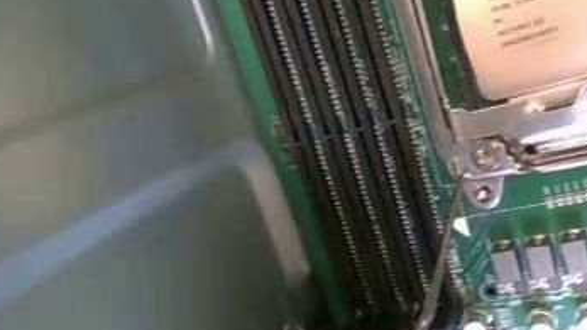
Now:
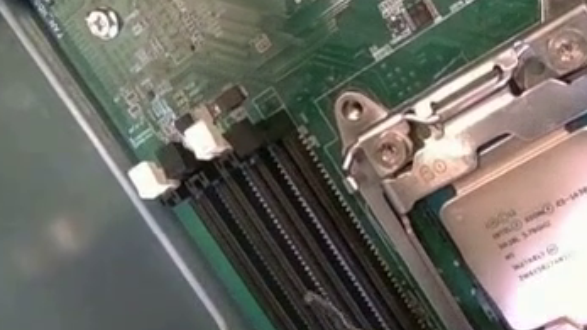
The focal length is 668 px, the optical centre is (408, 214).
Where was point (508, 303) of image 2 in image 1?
[483, 69]
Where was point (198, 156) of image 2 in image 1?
out of view
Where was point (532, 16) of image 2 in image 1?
out of view
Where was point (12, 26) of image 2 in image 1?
out of view
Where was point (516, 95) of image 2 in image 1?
out of view
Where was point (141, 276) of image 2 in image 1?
out of view
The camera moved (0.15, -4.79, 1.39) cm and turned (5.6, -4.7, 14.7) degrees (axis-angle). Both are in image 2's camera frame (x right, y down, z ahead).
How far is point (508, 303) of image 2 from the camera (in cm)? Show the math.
Same point in image 1: (483, 69)
Lens distortion: small
Corrected for the turn = (483, 69) rotated by (-5.6, 4.7, -14.7) degrees = (506, 113)
Parallax in y = 113 - 303 = -190 px
Pixels from centre = 113 - 214 = -101 px
Depth = (focal length · move down - pixels from centre · move ahead) / parallax = (668 · (-4.79) - (-101) · 1.39) / (-190) = (-3199.72 - (-140.39)) / (-190) = -3059.33 / (-190) = 16.1 cm
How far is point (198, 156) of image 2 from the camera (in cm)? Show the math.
Same point in image 1: out of view, so can't triangulate
Depth by eye ≈ 15.5 cm
